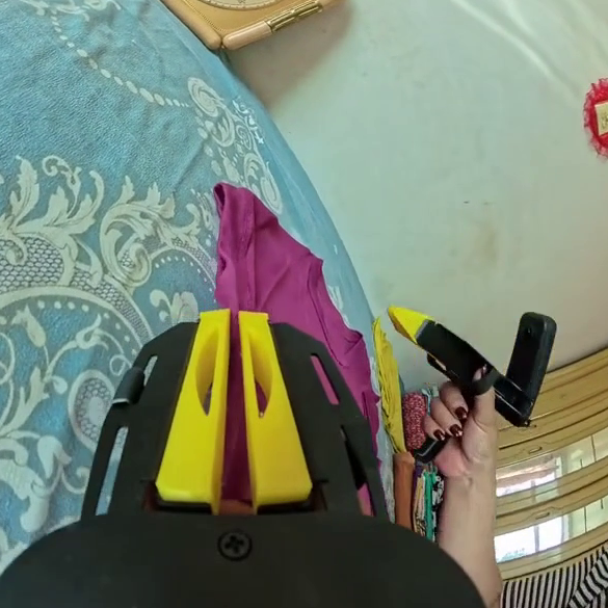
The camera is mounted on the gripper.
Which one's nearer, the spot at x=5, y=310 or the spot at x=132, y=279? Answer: The spot at x=5, y=310.
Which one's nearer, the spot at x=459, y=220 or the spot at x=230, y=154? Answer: The spot at x=230, y=154.
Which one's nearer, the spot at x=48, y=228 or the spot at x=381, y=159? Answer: The spot at x=48, y=228.
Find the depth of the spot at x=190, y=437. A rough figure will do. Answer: 7 centimetres.
